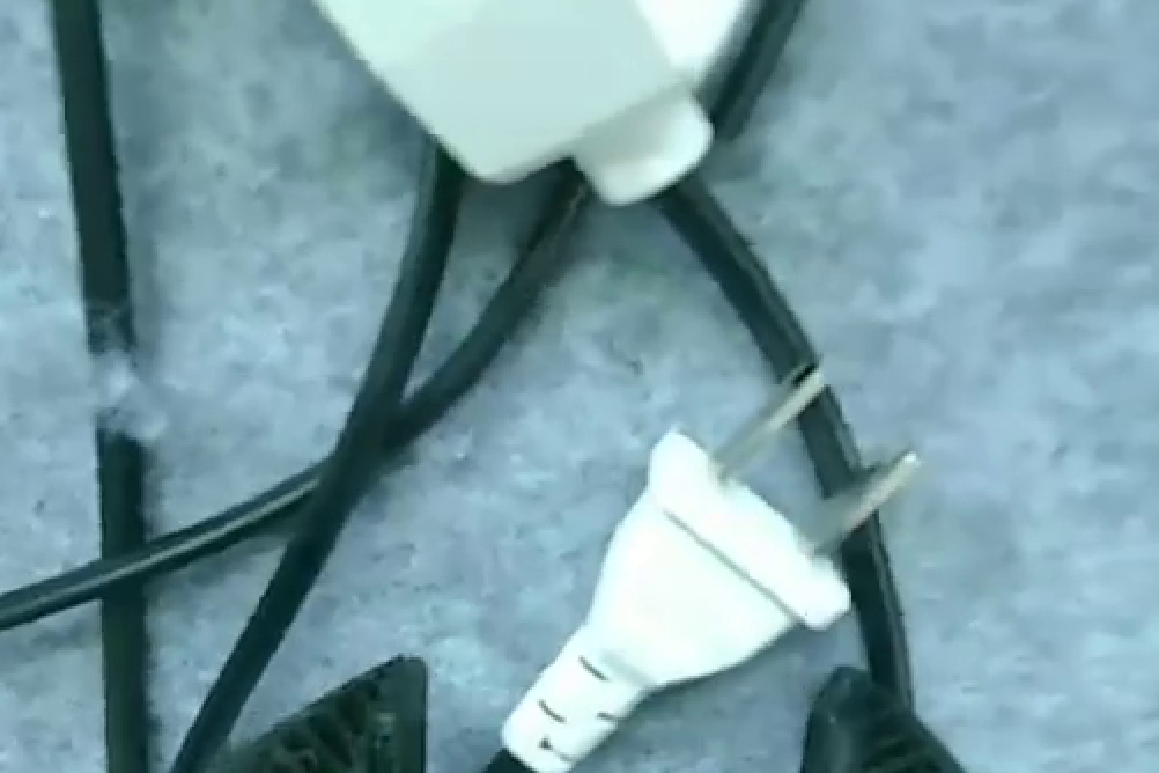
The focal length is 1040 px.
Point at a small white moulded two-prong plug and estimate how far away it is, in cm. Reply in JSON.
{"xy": [715, 568], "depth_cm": 12.0}
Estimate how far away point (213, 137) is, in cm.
12.8
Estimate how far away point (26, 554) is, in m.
0.146
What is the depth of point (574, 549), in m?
0.135
